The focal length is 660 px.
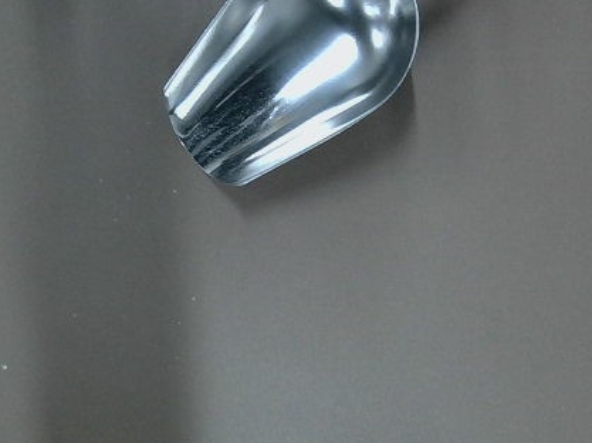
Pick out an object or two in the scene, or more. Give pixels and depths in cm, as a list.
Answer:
- metal scoop (294, 60): 34.5 cm

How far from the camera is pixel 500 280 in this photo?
14.79 inches

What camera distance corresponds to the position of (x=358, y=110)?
1.120ft

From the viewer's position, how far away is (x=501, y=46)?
376mm

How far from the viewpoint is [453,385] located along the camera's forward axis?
376 mm

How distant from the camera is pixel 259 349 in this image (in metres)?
0.377

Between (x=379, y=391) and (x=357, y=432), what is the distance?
0.088 feet

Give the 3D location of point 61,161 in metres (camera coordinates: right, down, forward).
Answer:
(-0.137, -0.035, 0.378)

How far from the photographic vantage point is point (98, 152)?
1.241ft

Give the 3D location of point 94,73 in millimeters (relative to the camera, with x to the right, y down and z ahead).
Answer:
(-117, -86, 378)

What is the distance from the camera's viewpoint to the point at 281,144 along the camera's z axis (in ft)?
1.149

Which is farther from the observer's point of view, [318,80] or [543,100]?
[543,100]

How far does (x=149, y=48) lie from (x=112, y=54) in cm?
2.2

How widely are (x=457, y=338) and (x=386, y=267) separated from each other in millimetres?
57

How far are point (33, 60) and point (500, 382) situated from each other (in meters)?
0.327

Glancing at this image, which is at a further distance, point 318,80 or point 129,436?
point 129,436

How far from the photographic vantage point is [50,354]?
1.241ft
